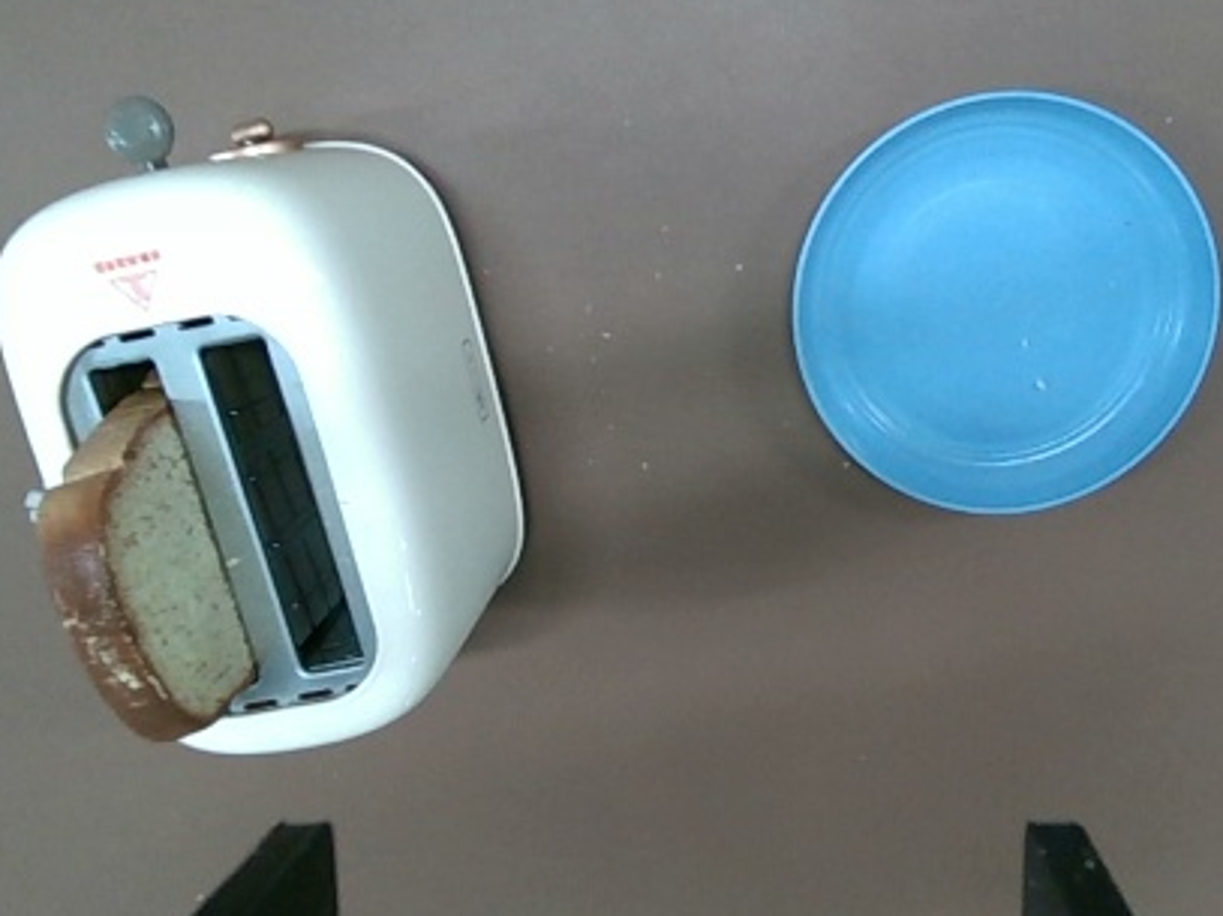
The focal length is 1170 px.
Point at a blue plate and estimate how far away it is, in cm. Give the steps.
Pixel: (1008, 301)
Edge pixels: (791, 303), (1221, 303)
Size in the image = 1221 - 791 = 430 px
Physical size ≈ 19.9 cm
Depth = focal length · physical size / size in the image = 1170 · 19.9 / 430 = 54.1 cm
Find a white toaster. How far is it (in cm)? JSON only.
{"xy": [401, 319], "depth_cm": 45.0}
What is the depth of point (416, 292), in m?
0.477
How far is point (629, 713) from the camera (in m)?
0.619
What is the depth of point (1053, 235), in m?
0.545
